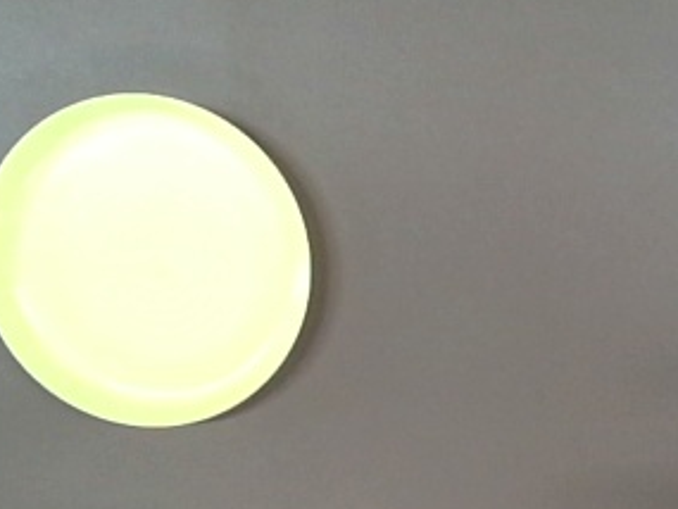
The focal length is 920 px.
Operator: So how far away from us is the yellow plate at (143, 260) in this picture? Answer in a sentence. (Use "null" if it's out of view.)
Robot: The yellow plate at (143, 260) sits 21.6 inches from the camera.
Operator: From this vantage point, how far off is pixel (155, 495)? Answer in a sentence.
Robot: The estimated depth of pixel (155, 495) from the camera is 22.1 inches.
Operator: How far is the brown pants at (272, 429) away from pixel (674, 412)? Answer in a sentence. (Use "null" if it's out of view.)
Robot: null
Operator: Give me the range from the camera to pixel (424, 286). Answer in a sentence.
Robot: Looking through the camera, pixel (424, 286) is about 20.9 inches away.
